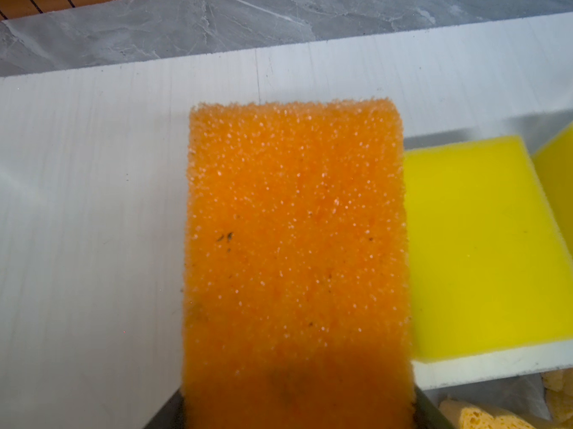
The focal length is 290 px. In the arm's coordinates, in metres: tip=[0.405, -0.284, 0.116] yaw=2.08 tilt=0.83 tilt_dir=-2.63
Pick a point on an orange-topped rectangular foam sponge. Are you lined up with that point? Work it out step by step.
Orange-topped rectangular foam sponge: pixel (298, 377)
Spot straight below the gripper: (296, 397)
Error right in the picture ≈ 0.000 m
Error up in the picture ≈ 0.007 m
Picture right, in the arm's axes = (cos(yaw), sin(yaw)) = (cos(2.08), sin(2.08)) = (-0.487, 0.873)
Picture up, in the arm's axes = (-sin(yaw), cos(yaw)) = (-0.873, -0.487)
Move = error right × picture right + error up × picture up = 0.000 × (-0.487, 0.873) + 0.007 × (-0.873, -0.487) = (-0.006, -0.003) m
Goal = tip + move = (0.405, -0.284) + (-0.006, -0.003) = (0.399, -0.287) m
Length of the move = √((-0.006)² + (-0.003)²) = 0.007 m
Lined up (within 0.02 m)? 0.007 < 0.02, so yes
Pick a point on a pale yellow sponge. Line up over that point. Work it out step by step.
Pale yellow sponge: pixel (496, 287)
Spot straight below the gripper: (296, 397)
Error right in the picture ≈ 0.080 m
Error up in the picture ≈ 0.034 m
Picture right, in the arm's axes = (cos(yaw), sin(yaw)) = (cos(2.08), sin(2.08)) = (-0.487, 0.873)
Picture up, in the arm's axes = (-sin(yaw), cos(yaw)) = (-0.873, -0.487)
Move = error right × picture right + error up × picture up = 0.080 × (-0.487, 0.873) + 0.034 × (-0.873, -0.487) = (-0.069, 0.053) m
Goal = tip + move = (0.405, -0.284) + (-0.069, 0.053) = (0.336, -0.231) m
Length of the move = √((-0.069)² + 0.053²) = 0.087 m
Lined up to begin with (within 0.02 m)? 0.087 ≥ 0.02, so no
